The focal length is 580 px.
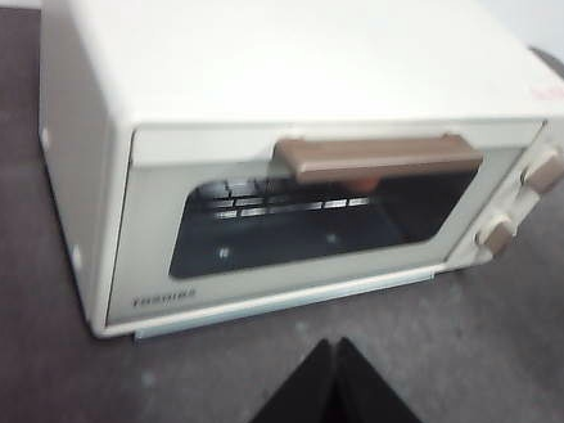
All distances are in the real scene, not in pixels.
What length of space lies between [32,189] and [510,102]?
382 millimetres

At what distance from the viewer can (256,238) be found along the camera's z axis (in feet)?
1.344

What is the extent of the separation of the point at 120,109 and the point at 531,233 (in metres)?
0.540

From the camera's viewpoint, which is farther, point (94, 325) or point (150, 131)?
point (94, 325)

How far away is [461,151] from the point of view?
0.358 m

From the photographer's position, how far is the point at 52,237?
1.546 ft

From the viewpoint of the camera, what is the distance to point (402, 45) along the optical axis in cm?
41.3

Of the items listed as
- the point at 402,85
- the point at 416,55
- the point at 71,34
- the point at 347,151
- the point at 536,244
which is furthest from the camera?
the point at 536,244

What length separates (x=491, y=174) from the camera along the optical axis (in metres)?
0.441

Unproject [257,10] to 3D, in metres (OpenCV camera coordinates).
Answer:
(-0.016, -0.131, 0.384)

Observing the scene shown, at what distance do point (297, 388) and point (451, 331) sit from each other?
0.450 meters

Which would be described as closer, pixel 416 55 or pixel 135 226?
pixel 135 226

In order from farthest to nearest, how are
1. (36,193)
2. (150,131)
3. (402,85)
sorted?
(36,193) > (402,85) > (150,131)

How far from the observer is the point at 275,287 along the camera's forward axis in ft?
1.432

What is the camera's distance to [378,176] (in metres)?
0.329

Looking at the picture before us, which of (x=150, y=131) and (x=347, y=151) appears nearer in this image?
(x=150, y=131)

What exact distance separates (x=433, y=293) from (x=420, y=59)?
0.775 ft

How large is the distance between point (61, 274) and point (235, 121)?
22.6 centimetres

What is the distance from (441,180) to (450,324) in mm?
164

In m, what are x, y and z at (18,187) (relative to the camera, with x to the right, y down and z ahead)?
(-0.213, -0.020, 0.500)

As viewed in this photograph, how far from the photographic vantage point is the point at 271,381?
1.411 ft

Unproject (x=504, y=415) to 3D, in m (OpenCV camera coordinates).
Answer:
(0.181, 0.167, 0.462)

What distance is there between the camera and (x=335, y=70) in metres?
0.358
